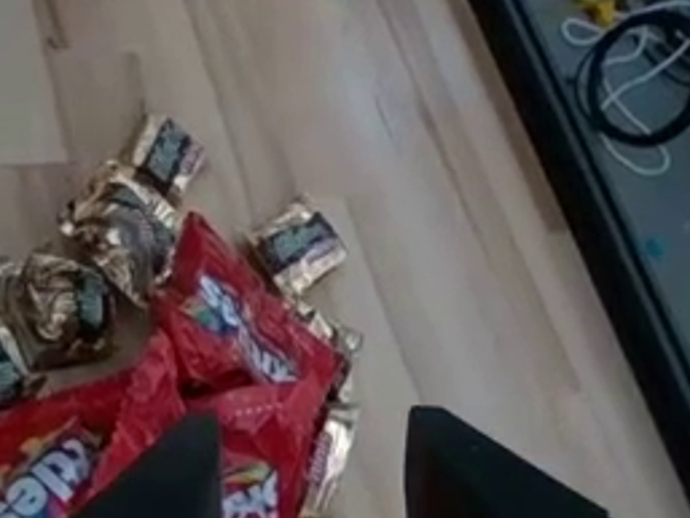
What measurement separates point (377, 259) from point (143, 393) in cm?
16.1

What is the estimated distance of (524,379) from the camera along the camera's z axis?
0.390 meters

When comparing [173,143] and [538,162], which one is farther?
[538,162]

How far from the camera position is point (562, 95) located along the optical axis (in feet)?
1.537

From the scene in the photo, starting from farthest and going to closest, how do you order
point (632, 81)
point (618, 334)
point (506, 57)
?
point (632, 81) > point (506, 57) > point (618, 334)

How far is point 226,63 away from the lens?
37.4 centimetres

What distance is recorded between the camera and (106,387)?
0.823 feet

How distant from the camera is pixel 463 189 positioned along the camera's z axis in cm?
42.2

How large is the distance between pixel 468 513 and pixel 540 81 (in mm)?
409

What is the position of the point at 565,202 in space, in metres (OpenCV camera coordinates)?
(0.107, -0.027, 0.455)

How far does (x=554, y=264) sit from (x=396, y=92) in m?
0.111

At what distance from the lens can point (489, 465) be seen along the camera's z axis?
0.088 meters

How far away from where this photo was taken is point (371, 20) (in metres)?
0.440

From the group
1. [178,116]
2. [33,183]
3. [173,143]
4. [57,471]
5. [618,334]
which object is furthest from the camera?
[618,334]

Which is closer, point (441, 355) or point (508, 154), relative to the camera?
point (441, 355)

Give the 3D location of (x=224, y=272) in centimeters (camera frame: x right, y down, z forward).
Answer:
(-3.9, 0.4, 27.7)

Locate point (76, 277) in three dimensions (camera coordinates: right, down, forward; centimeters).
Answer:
(-8.6, 0.6, 27.0)

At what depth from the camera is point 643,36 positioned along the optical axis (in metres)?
2.204

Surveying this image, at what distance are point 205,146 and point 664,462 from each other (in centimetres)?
25.1

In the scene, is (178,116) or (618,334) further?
(618,334)

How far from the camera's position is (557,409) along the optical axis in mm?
394

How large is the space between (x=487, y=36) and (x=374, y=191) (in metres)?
0.143

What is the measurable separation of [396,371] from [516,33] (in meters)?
0.212
